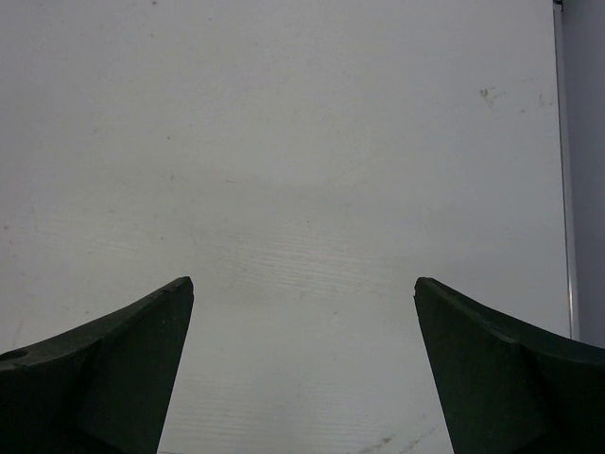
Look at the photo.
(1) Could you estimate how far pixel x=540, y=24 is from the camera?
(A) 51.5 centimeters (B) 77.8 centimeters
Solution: (A)
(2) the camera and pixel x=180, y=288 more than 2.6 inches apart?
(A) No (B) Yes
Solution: (B)
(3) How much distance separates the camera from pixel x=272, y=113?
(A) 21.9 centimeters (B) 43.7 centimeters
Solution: (B)
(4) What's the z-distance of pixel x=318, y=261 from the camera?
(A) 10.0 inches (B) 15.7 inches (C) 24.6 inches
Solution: (B)
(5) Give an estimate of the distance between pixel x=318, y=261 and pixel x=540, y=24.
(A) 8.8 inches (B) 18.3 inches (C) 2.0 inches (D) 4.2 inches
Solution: (B)
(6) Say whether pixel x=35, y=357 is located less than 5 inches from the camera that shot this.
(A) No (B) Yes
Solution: (B)
